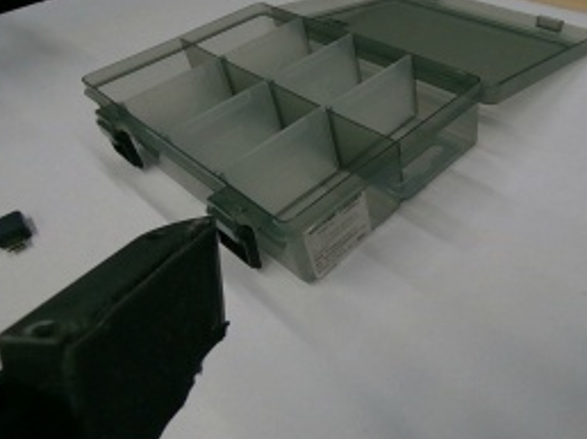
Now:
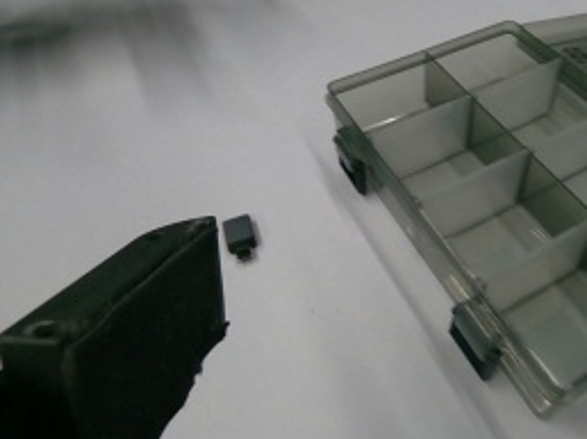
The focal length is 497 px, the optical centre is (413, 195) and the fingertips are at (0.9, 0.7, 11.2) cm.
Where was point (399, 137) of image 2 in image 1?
[152, 100]
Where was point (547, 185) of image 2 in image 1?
[294, 105]
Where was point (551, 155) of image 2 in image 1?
[294, 82]
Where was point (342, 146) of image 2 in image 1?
[105, 126]
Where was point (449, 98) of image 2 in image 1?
[200, 64]
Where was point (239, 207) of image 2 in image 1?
[12, 208]
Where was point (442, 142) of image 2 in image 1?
[200, 98]
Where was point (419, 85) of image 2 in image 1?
[186, 70]
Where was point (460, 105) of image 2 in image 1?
[211, 67]
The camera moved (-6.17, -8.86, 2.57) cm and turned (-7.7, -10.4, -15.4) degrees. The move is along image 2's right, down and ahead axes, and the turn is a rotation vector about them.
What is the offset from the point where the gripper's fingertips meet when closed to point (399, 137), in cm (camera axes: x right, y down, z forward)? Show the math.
Same point in image 1: (152, 100)
Lens distortion: small
Without the rotation = (152, 100) rotated by (7.7, 10.4, 15.4) degrees = (290, -15)
Shift in y = -15 - 137 = -152 px
Pixels from centre = -15 - 195 = -210 px
Depth = (focal length · move down - pixels from centre · move ahead) / shift = (497 · (-8.86) - (-210) · 2.57) / (-152) = (-4403.42 - (-539.7)) / (-152) = -3863.72 / (-152) = 25.4 cm
Right of the camera = (x - centre x) · depth / focal length = (399 - 413) · 25.4 / 497 = -0.7 cm
Down from the camera = (y - centre y) · depth / focal length = (137 - 195) · 25.4 / 497 = -3.0 cm
From the fingertips = (right, down, depth) - fingertips = (-0.7, -3.0, 25.4) - (0.9, 0.7, 11.2) = (-1.6, -3.7, 14.2) cm
Would closing now pinch that exact spot? no
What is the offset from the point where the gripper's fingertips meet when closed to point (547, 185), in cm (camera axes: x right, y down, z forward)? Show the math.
Same point in image 1: (294, 105)
Lens distortion: small
Without the rotation = (294, 105) rotated by (7.7, 10.4, 15.4) degrees = (420, 20)
Shift in y = 20 - 185 = -165 px
Pixels from centre = 20 - 195 = -175 px
Depth = (focal length · move down - pixels from centre · move ahead) / shift = (497 · (-8.86) - (-175) · 2.57) / (-165) = (-4403.42 - (-449.75)) / (-165) = -3953.67 / (-165) = 24.0 cm
Right of the camera = (x - centre x) · depth / focal length = (547 - 413) · 24.0 / 497 = 6.5 cm
Down from the camera = (y - centre y) · depth / focal length = (185 - 195) · 24.0 / 497 = -0.5 cm
From the fingertips = (right, down, depth) - fingertips = (6.5, -0.5, 24.0) - (0.9, 0.7, 11.2) = (5.6, -1.2, 12.8) cm
Would closing now pinch that exact spot? no
